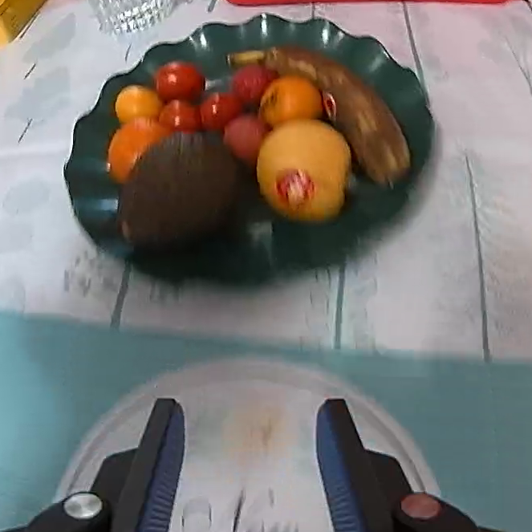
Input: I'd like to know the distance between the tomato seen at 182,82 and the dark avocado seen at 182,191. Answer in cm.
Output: 13.0 cm
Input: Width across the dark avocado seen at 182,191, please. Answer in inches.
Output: 2.5 in
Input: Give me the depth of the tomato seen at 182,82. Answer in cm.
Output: 33.0 cm
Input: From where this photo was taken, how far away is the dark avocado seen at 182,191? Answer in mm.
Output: 247 mm
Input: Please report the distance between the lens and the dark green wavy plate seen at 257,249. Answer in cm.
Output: 27.9 cm
